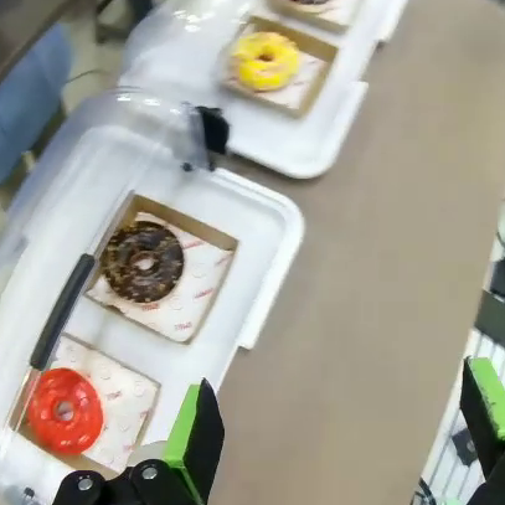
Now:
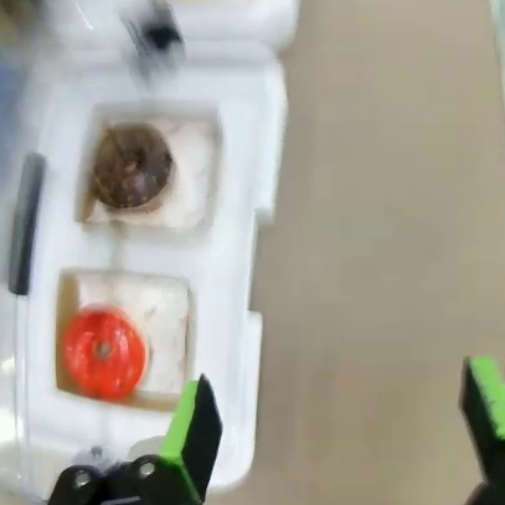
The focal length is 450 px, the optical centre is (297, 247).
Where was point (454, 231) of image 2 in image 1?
[392, 413]
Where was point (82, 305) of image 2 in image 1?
[59, 366]
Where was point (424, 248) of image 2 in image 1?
[363, 421]
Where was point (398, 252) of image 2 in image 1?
[341, 417]
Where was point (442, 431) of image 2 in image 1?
out of view
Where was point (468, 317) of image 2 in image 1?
[380, 484]
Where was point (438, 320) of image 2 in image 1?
[355, 481]
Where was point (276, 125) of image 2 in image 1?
[279, 280]
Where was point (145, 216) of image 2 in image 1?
[140, 312]
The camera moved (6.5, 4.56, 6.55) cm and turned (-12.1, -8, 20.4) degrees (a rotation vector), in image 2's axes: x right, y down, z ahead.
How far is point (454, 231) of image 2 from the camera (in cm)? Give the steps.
In image 1: (392, 413)
Lens distortion: too large to triangulate
Depth ≈ 43.5 cm
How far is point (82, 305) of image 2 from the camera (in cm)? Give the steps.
In image 1: (59, 366)
Lens distortion: too large to triangulate
Depth ≈ 43.2 cm
